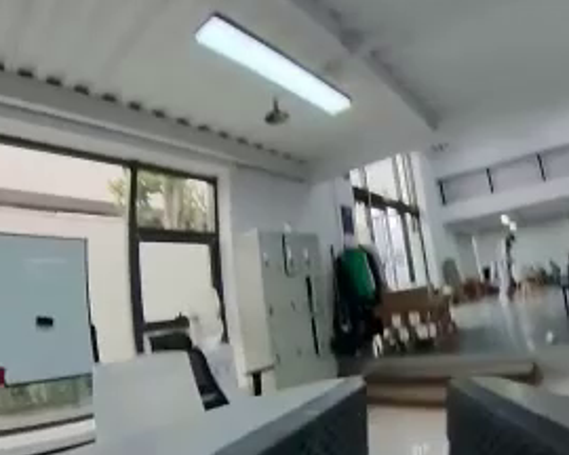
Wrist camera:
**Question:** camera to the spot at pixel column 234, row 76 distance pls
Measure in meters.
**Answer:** 2.58 m

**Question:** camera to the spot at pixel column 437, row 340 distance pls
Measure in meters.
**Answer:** 3.66 m

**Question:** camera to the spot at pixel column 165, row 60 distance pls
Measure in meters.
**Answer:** 2.32 m

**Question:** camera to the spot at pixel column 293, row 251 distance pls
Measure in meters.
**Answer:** 3.51 m

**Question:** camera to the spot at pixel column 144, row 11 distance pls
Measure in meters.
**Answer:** 1.84 m

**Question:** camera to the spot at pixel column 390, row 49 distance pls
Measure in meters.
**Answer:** 2.20 m

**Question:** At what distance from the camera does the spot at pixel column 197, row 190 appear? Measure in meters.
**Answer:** 3.76 m

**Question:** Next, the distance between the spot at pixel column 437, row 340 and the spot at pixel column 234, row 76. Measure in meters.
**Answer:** 3.77 m

